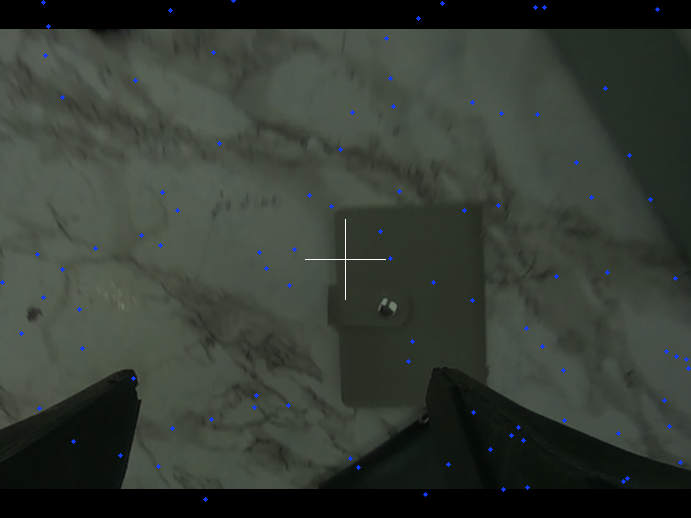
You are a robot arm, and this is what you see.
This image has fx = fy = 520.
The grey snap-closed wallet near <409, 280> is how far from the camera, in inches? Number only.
10.5
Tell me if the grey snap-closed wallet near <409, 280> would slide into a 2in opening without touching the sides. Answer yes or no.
no
